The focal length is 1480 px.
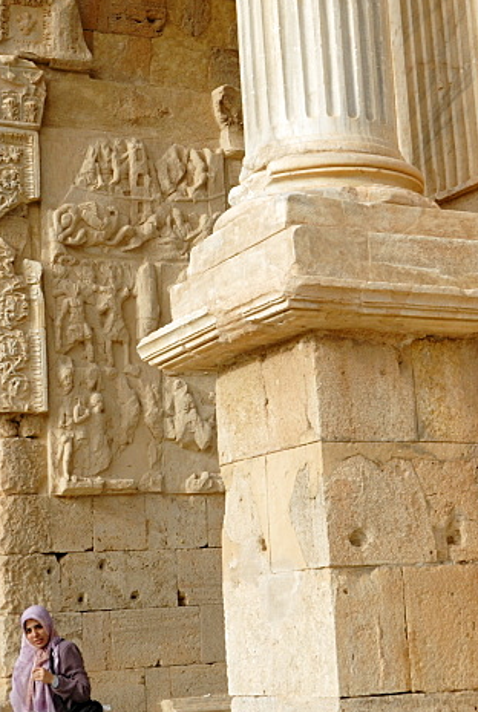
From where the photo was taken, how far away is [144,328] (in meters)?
10.8

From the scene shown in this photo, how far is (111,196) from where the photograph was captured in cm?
1093

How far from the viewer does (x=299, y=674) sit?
465 centimetres

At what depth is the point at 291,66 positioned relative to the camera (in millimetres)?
5126

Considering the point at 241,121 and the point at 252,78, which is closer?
the point at 252,78

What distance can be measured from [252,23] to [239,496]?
5.51ft

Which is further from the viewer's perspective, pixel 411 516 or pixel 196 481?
pixel 196 481

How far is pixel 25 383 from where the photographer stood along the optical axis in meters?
10.2

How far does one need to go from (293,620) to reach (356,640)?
0.27m

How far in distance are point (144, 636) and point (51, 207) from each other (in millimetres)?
3066

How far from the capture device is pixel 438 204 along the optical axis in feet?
18.2

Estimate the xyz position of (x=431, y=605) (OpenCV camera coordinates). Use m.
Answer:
(0.59, 0.76, 4.66)

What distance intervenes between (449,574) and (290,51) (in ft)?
6.10

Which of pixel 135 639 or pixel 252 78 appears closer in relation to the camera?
pixel 252 78

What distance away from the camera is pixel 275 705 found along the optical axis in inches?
188

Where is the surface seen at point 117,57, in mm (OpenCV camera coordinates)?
(-918, -2241, 11027)

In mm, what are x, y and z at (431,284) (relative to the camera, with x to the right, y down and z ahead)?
(611, -229, 4711)

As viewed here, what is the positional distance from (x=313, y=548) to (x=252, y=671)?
1.93 ft

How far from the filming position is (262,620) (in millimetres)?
4890

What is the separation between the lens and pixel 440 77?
5.50 m

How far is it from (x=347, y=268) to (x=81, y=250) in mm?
6361
